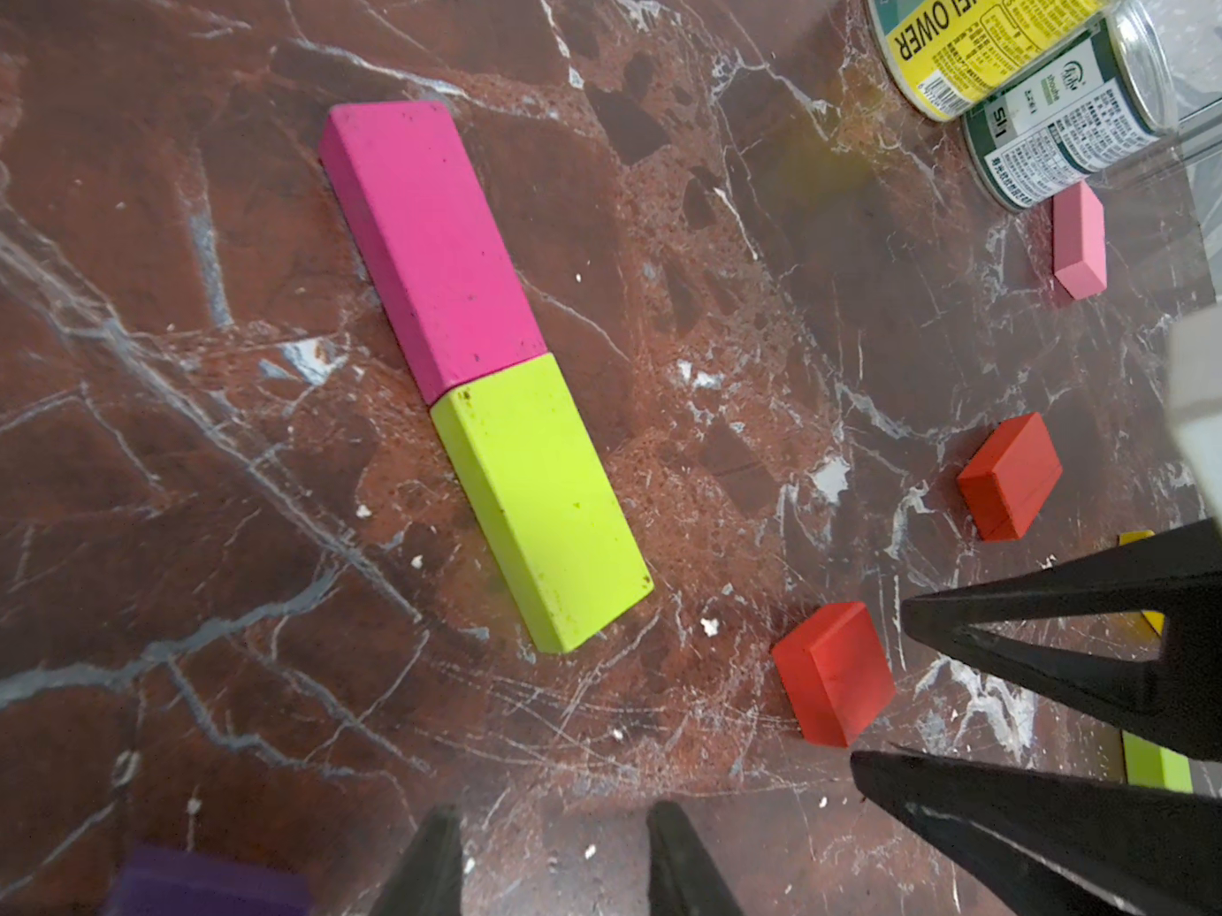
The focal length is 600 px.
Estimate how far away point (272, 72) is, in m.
0.14
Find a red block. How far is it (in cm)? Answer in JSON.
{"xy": [835, 671], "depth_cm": 17.3}
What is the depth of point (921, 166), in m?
0.29
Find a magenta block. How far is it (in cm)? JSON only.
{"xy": [393, 152], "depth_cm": 12.9}
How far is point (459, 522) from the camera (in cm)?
13.9
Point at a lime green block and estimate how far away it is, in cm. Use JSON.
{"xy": [546, 506], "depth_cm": 13.4}
